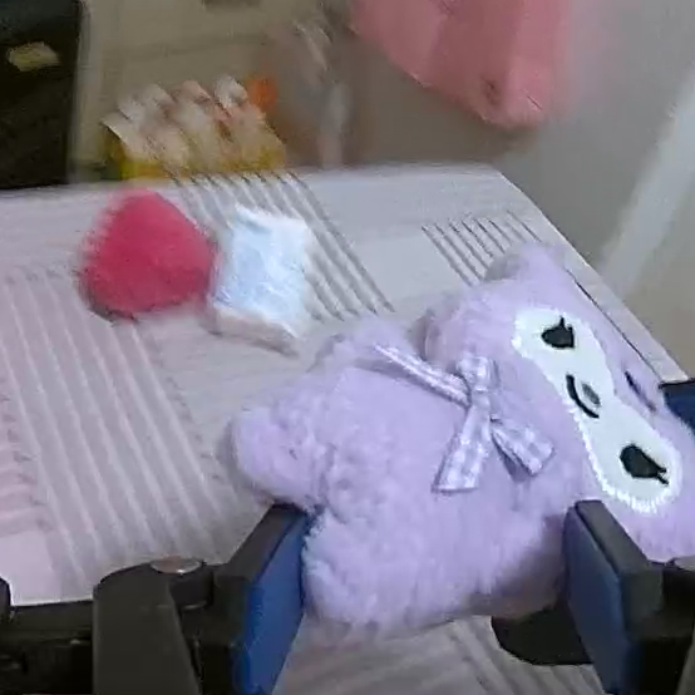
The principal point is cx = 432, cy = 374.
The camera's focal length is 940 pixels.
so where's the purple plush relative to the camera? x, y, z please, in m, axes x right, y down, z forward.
(0.001, 0.025, 0.154)
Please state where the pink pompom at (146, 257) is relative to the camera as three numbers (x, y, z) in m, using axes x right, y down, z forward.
(-0.125, -0.021, 0.399)
